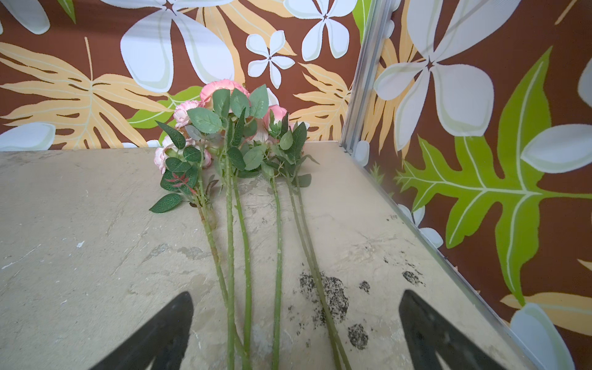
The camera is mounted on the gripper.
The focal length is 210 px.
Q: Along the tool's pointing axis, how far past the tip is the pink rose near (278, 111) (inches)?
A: 13.5
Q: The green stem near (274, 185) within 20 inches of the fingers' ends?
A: Yes.
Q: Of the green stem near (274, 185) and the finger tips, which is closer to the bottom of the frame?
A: The finger tips.
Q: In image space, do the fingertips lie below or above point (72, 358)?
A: Above.
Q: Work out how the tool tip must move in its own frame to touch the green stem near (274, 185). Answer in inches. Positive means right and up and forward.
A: [-1.3, -2.2, 8.8]
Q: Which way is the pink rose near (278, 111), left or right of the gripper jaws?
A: left
